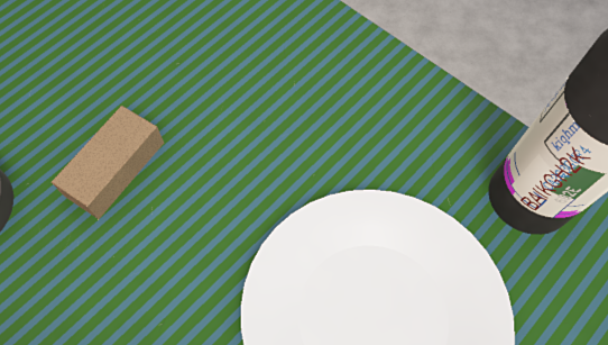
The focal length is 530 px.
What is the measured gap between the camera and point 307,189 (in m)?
0.50

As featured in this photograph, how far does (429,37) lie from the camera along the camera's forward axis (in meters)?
1.38

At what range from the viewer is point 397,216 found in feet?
1.56

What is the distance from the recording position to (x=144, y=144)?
0.49 metres

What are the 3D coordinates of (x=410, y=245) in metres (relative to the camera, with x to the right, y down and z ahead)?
(0.093, 0.065, 0.471)

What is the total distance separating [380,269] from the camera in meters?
0.46

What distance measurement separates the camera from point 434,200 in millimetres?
499

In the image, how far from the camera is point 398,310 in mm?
447

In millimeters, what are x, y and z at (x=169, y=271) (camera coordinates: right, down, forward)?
(-120, 88, 461)

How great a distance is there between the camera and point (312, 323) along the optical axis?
440 millimetres

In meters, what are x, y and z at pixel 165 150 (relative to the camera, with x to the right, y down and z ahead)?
(-0.137, -0.022, 0.518)

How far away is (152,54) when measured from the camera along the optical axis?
57.2 cm
